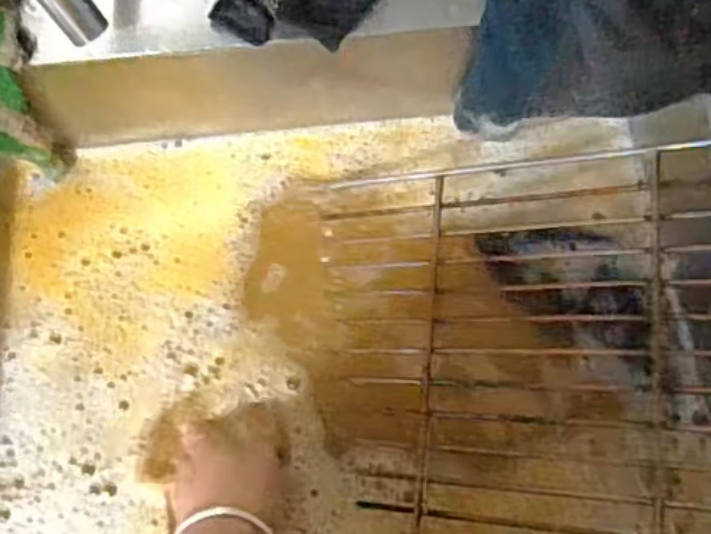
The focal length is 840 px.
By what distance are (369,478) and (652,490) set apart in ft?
0.598

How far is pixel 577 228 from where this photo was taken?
618mm

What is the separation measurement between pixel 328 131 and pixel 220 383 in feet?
0.696

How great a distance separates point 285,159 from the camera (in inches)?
25.42

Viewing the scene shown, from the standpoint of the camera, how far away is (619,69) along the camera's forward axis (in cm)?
53.8

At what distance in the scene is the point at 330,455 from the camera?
1.884 feet

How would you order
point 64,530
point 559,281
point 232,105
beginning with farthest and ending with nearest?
point 232,105 → point 559,281 → point 64,530

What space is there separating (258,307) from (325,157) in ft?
0.425

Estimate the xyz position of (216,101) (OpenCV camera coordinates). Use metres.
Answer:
(-0.114, -0.135, 0.676)

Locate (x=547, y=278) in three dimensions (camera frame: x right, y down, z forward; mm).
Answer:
(137, 8, 609)

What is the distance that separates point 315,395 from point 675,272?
0.246 meters

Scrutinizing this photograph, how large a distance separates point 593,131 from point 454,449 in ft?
0.867

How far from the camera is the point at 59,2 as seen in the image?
1.520ft

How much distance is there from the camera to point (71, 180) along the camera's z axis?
2.091ft

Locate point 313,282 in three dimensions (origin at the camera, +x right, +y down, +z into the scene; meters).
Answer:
(-0.031, 0.011, 0.615)

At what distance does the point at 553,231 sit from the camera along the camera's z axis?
0.621m

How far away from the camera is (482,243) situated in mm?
623

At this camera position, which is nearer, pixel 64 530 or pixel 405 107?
pixel 64 530

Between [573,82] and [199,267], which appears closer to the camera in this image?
[573,82]

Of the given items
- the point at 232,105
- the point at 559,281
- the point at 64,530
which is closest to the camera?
the point at 64,530

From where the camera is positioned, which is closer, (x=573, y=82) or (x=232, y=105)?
(x=573, y=82)

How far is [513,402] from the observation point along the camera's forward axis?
58.3cm

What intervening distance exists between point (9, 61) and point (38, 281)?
168 mm
